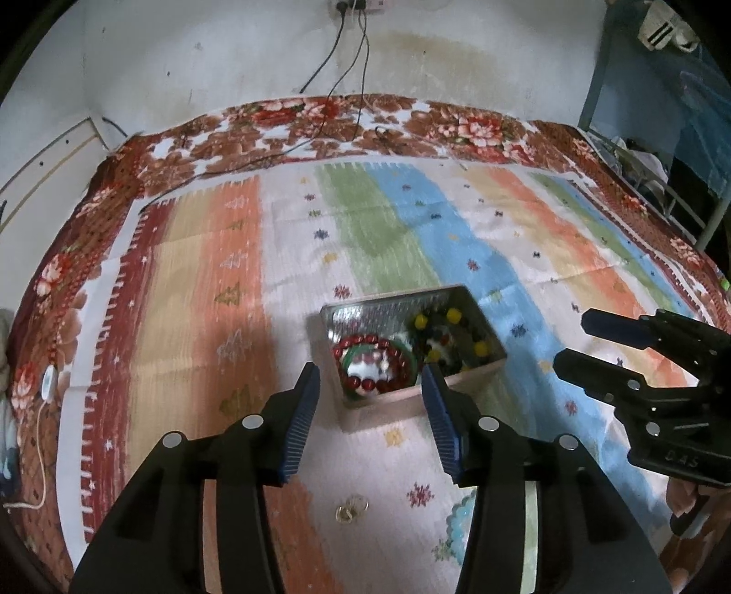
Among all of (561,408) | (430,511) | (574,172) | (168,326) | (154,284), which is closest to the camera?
(430,511)

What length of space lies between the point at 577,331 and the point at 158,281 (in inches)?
23.33

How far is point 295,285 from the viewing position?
1.069ft

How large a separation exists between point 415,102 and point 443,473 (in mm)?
987

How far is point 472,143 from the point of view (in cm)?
74.6

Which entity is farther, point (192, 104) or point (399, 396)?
point (192, 104)

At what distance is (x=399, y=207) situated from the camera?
45.9cm

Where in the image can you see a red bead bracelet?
(373, 361)

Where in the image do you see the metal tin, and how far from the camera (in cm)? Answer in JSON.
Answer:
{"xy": [457, 295], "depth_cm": 26.5}

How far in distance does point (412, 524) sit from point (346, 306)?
0.197 metres

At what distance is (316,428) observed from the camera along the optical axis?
0.734ft

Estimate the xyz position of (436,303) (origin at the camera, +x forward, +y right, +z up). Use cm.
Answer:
(27.2, 6.5, -0.1)

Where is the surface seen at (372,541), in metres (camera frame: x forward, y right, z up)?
(0.161, 0.001, -0.188)

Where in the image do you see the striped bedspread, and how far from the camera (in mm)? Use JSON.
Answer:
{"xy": [206, 283], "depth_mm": 316}

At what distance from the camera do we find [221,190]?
460 millimetres

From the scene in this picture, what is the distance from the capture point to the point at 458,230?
1.403 ft

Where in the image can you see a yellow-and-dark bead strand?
(452, 338)

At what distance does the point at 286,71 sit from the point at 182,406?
0.957 m

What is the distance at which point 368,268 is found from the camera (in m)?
0.358

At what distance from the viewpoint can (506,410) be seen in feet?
0.808

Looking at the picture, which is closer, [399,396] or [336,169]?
[399,396]
